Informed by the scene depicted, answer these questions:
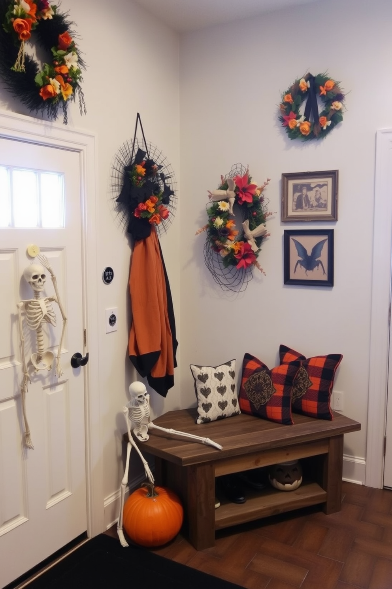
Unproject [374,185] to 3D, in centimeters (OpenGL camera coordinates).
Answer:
(99, 60, -275)

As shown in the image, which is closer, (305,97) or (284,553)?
(284,553)

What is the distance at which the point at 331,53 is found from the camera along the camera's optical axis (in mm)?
2764

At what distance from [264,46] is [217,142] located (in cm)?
61

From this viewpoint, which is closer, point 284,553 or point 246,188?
point 284,553

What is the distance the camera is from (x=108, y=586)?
212cm

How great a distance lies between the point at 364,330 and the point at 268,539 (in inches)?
49.0

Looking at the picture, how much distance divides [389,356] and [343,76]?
1.59 m

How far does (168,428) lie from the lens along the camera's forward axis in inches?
105

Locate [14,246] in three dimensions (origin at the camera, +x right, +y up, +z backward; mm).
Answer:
(-747, 198, -2031)

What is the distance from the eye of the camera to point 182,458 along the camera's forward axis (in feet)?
7.64

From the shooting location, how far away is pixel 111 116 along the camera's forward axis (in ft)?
8.26

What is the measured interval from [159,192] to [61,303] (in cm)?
84

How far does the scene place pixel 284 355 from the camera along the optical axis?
2.97m

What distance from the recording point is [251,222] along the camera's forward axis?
2.97m

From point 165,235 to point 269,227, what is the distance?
648mm

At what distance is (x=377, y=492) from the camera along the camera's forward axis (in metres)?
2.88

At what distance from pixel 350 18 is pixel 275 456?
240 centimetres

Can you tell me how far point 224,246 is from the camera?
117 inches

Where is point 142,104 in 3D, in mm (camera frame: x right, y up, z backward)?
(-300, 1071, -2779)
